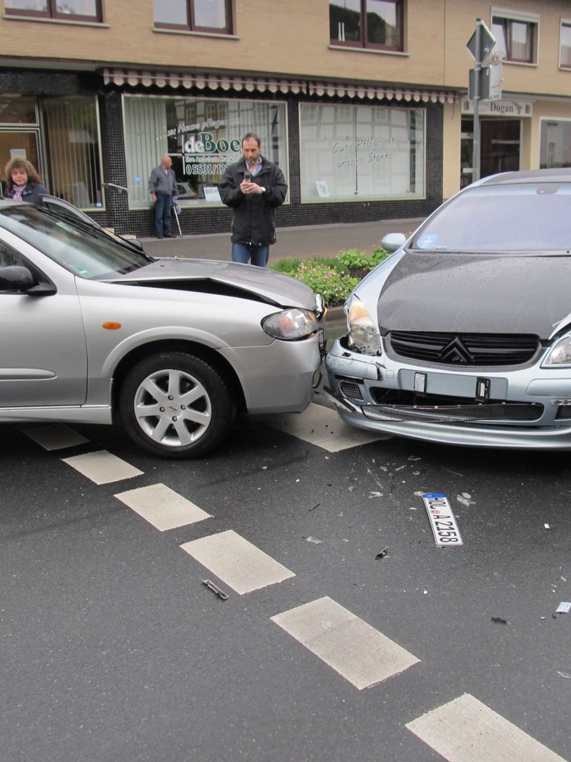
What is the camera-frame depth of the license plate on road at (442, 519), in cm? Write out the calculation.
Edges: (435, 493), (450, 546)
Physical size across the view ≈ 26.9 cm
Size in pixels = √((450 − 435)² + (546 − 493)²) = 55 px
Focal length ≈ 850 px
Distance = focal length × physical size ÷ size in pixels = 850 × 26.9 ÷ 55 = 415.7 cm
